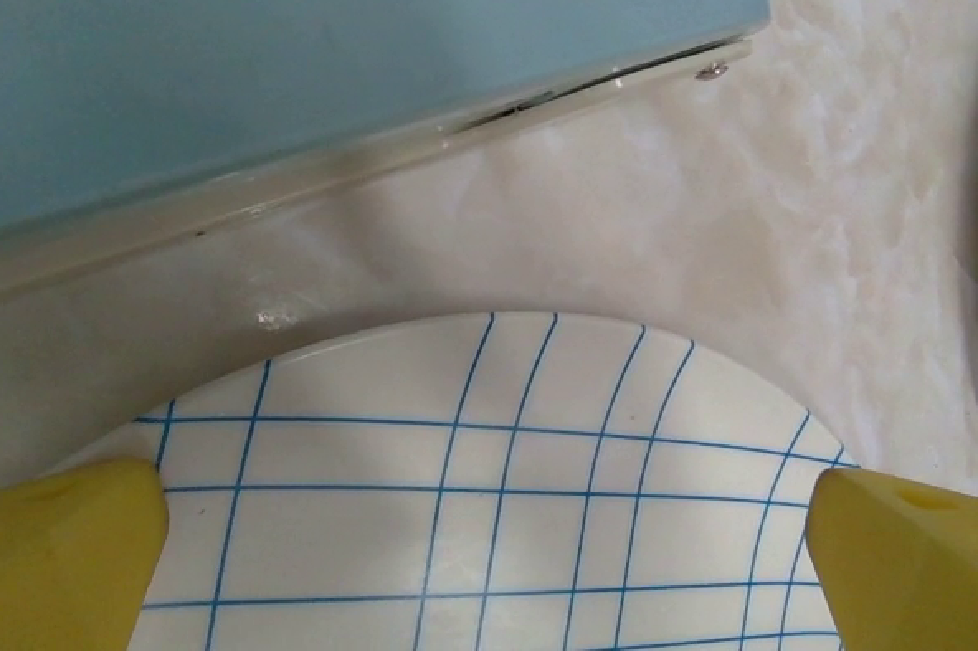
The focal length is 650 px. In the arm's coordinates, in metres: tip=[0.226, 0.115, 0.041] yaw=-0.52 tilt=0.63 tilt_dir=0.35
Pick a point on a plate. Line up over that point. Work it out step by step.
Plate: at (493, 486)
Spot straight below the gripper: (416, 444)
Offset right in the picture ≈ 0.016 m
Offset up in the picture ≈ -0.010 m
Picture right, in the arm's axes = (cos(yaw), sin(yaw)) = (cos(-0.52), sin(-0.52)) = (0.868, -0.497)
Picture up, in the arm's axes = (-sin(yaw), cos(yaw)) = (0.497, 0.868)
Move = offset right · picture right + offset up · picture up = 0.016 · (0.868, -0.497) + (-0.010) · (0.497, 0.868) = (0.009, -0.017) m
Target = tip + move = (0.226, 0.115) + (0.009, -0.017) = (0.235, 0.098) m
Length of the move = √(0.009² + (-0.017)²) = 0.019 m
Lined up before moving (within 0.02 m)? 0.019 < 0.02, so yes
